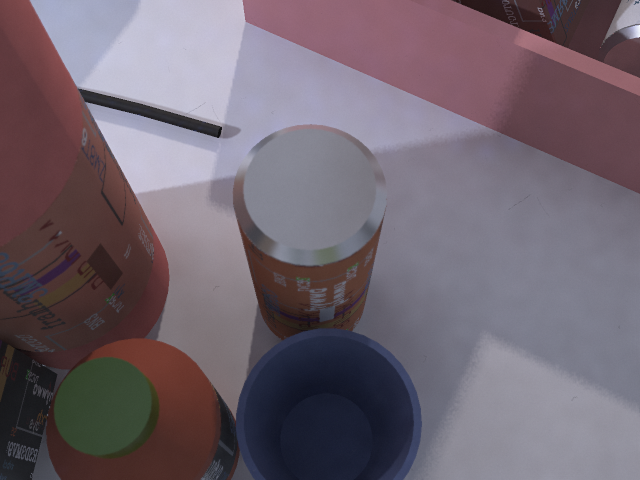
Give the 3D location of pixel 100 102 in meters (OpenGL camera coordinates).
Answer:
(-0.119, 0.075, -0.420)

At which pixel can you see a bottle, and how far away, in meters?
(140, 418), 0.237 meters

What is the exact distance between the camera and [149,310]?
36.4 centimetres

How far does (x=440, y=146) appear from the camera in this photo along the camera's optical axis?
41.7 centimetres

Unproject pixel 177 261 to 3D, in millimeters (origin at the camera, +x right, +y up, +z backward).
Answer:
(-73, -11, -393)

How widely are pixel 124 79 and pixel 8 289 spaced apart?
203 millimetres

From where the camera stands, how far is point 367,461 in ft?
1.165

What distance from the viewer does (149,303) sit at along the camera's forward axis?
1.182 ft

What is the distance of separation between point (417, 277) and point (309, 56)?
142mm

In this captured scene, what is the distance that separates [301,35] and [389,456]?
0.772ft

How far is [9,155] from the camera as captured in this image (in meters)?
0.204

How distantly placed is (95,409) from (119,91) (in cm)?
23.7

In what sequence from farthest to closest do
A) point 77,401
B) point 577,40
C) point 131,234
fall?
point 577,40, point 131,234, point 77,401

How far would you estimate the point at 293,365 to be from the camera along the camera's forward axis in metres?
0.320

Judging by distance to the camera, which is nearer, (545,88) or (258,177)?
(258,177)

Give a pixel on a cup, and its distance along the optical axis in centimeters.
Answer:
(328, 411), 36.3 centimeters

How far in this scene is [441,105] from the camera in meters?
0.424

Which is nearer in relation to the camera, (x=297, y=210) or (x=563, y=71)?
(x=297, y=210)

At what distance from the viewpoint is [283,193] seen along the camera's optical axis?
0.854 feet
